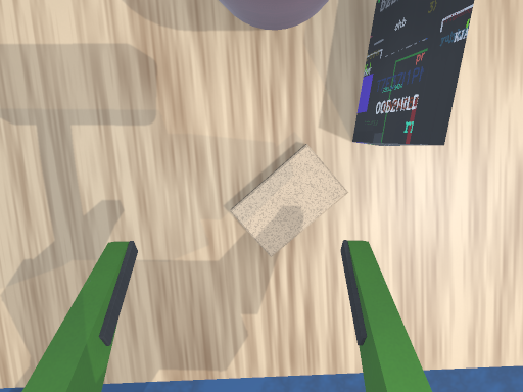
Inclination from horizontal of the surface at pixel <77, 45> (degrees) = 0
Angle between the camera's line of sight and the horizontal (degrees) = 82
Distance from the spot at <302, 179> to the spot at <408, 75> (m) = 0.064
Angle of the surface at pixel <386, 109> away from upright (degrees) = 11
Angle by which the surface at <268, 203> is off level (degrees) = 0
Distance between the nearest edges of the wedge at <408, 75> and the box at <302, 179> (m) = 0.018
